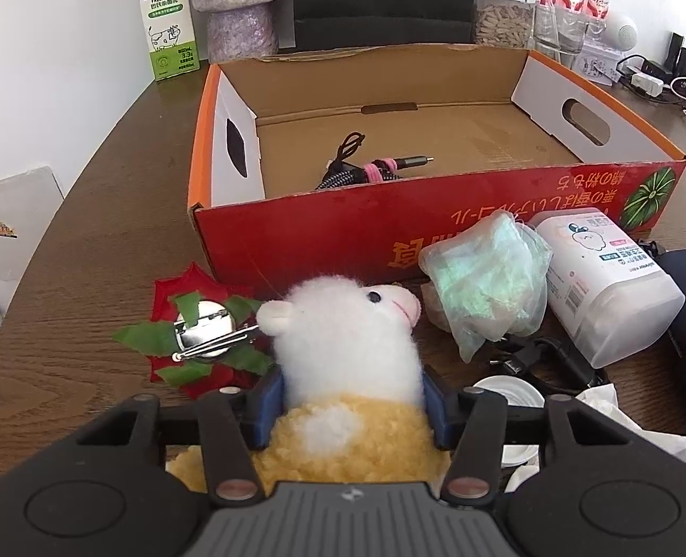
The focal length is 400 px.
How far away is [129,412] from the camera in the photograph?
0.083 metres

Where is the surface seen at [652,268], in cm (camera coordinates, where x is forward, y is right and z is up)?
(15.9, 16.0, 0.5)

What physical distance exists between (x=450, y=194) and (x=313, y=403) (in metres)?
0.111

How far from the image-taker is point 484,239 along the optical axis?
0.160 metres

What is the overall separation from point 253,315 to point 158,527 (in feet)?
0.404

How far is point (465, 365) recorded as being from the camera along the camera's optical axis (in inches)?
7.17

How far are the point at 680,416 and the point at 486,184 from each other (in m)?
0.171

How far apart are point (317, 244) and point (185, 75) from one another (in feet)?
1.583

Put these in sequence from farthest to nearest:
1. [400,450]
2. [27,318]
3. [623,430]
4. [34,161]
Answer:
[34,161], [27,318], [400,450], [623,430]

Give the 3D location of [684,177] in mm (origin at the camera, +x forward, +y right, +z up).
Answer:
(310, 381, 113)

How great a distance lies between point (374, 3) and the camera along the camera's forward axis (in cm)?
44.4

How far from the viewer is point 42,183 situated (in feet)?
2.256

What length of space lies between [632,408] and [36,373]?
1.097ft

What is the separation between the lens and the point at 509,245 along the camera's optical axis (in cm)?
15.4

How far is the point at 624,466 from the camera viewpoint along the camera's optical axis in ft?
0.179

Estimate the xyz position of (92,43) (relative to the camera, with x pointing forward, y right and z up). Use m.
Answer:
(0.505, -0.447, 0.413)

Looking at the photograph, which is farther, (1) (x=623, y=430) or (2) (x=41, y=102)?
(2) (x=41, y=102)

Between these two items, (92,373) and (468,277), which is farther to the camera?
(92,373)

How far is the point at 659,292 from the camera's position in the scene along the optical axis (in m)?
0.149

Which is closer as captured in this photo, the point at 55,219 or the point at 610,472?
the point at 610,472

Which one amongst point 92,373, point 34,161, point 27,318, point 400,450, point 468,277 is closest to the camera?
point 400,450

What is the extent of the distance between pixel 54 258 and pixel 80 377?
0.400ft

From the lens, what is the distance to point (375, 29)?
0.469 metres
